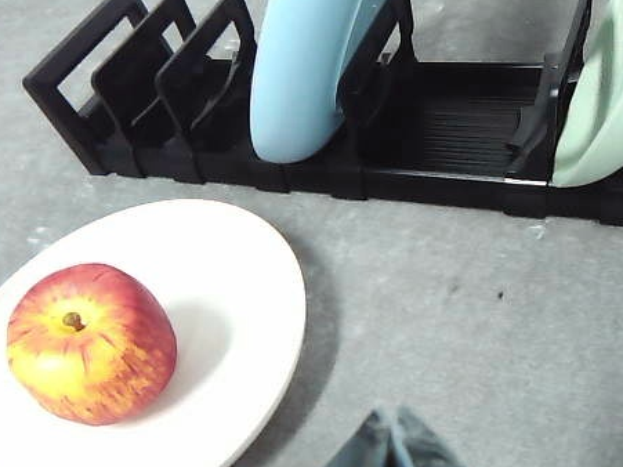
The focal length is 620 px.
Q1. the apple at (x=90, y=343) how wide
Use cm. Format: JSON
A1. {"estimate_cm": 7.6}

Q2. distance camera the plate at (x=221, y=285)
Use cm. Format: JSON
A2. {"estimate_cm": 35.5}

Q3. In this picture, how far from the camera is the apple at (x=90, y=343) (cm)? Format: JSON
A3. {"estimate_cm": 26.9}

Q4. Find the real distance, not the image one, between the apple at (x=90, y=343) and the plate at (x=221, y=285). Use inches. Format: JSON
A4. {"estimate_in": 3.8}

